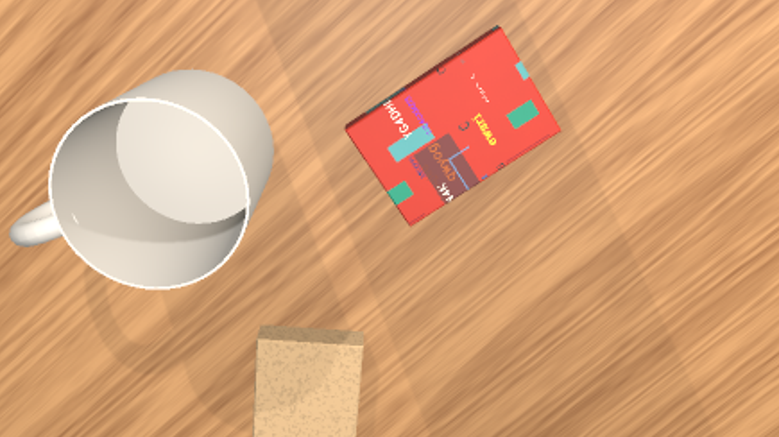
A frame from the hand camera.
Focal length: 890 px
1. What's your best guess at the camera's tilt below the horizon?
75°.
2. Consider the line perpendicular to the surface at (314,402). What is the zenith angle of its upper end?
0°.
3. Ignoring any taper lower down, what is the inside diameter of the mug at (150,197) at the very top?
3.0 inches.
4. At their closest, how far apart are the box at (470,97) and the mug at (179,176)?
1.5 inches.
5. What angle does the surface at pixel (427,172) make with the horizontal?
0°.
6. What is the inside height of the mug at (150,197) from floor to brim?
3.7 inches.
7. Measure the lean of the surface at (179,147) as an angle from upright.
90°.
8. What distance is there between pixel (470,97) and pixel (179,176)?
5.8 inches.
